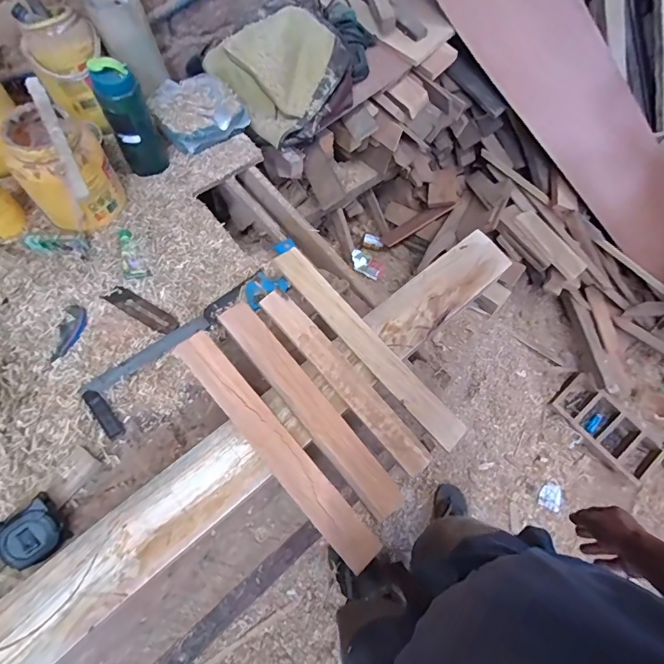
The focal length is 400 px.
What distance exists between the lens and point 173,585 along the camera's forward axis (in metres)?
0.625

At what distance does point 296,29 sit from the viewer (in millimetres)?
1047

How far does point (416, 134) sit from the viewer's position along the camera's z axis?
4.294 feet

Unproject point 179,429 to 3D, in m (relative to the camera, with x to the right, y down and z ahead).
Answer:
(-0.271, 0.173, 0.719)

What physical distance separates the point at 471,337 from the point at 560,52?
103.5cm

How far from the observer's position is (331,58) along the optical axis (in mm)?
1049

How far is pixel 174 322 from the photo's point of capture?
0.800m

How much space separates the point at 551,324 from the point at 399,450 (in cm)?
128.1

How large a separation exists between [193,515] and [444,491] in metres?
1.037

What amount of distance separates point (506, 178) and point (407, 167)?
0.417m

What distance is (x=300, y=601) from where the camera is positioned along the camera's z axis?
1257mm

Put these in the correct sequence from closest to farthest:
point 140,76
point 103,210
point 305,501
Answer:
point 305,501 < point 103,210 < point 140,76

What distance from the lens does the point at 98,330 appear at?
0.804 metres

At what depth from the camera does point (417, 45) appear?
47.77 inches

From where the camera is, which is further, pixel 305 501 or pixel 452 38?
pixel 452 38

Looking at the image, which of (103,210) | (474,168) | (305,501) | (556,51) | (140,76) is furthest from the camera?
(474,168)

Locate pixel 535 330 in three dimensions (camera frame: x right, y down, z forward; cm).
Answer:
(80.1, -0.6, 159.6)

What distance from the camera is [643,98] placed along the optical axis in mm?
1595

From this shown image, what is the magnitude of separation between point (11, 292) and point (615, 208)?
6.667 ft

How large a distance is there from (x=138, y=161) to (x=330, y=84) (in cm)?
53.1

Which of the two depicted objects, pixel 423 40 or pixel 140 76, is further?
pixel 423 40

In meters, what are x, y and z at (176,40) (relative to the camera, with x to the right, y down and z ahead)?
(-0.439, -0.821, 1.141)

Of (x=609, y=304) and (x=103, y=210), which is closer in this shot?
(x=103, y=210)
